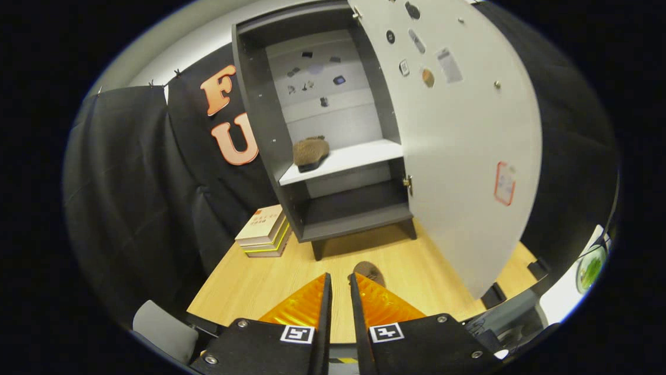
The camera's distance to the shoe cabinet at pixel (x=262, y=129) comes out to 43 centimetres.
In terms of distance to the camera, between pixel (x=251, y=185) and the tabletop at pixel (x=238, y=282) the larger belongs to pixel (x=251, y=185).
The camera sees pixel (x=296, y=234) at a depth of 50 centimetres.
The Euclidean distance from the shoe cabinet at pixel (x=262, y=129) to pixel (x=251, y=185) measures 60 centimetres.
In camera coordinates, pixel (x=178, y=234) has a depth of 75 centimetres.
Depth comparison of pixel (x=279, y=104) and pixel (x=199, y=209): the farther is pixel (x=199, y=209).
